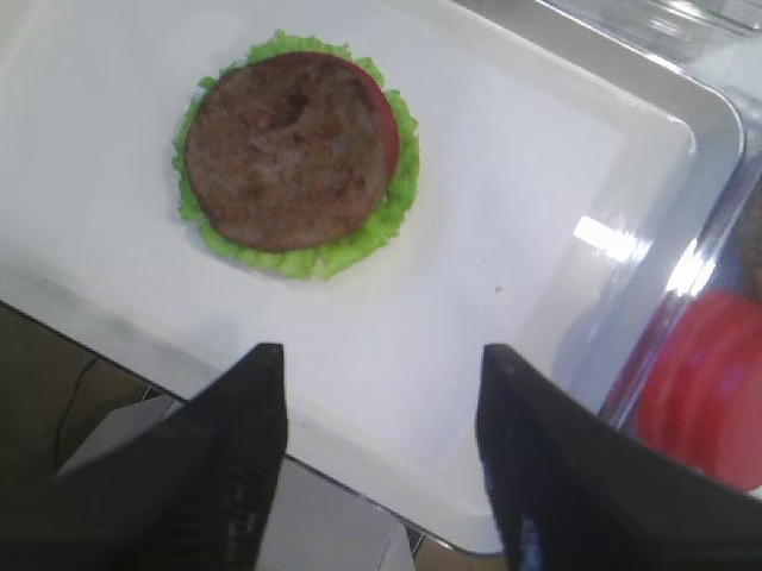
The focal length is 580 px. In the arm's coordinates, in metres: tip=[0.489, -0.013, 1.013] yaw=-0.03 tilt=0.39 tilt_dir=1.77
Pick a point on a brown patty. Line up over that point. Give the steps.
Brown patty: pixel (287, 154)
Spot straight below the gripper: (411, 314)
Gap right in the picture ~ -0.054 m
Gap up in the picture ~ 0.075 m
Picture right, in the arm's axes = (cos(yaw), sin(yaw)) = (cos(-0.03), sin(-0.03)) = (1.000, -0.030)
Picture up, in the arm's axes = (-sin(yaw), cos(yaw)) = (0.030, 1.000)
Move = gap right * picture right + gap up * picture up = -0.054 * (1.000, -0.030) + 0.075 * (0.030, 1.000) = (-0.052, 0.077) m
New position = tip + move = (0.489, -0.013) + (-0.052, 0.077) = (0.437, 0.064) m
Length of the move = sqrt((-0.052)**2 + 0.077**2) = 0.093 m
Lined up already (within 0.02 m)? 0.093 >= 0.02, so no
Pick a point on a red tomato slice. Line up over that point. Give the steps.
Red tomato slice: pixel (707, 308)
Spot straight below the gripper: (411, 314)
Gap right in the picture ~ 0.128 m
Gap up in the picture ~ 0.008 m
Picture right, in the arm's axes = (cos(yaw), sin(yaw)) = (cos(-0.03), sin(-0.03)) = (1.000, -0.030)
Picture up, in the arm's axes = (-sin(yaw), cos(yaw)) = (0.030, 1.000)
Move = gap right * picture right + gap up * picture up = 0.128 * (1.000, -0.030) + 0.008 * (0.030, 1.000) = (0.128, 0.004) m
New position = tip + move = (0.489, -0.013) + (0.128, 0.004) = (0.617, -0.009) m
Length of the move = sqrt(0.128**2 + 0.004**2) = 0.128 m
Lined up already (within 0.02 m)? 0.128 >= 0.02, so no
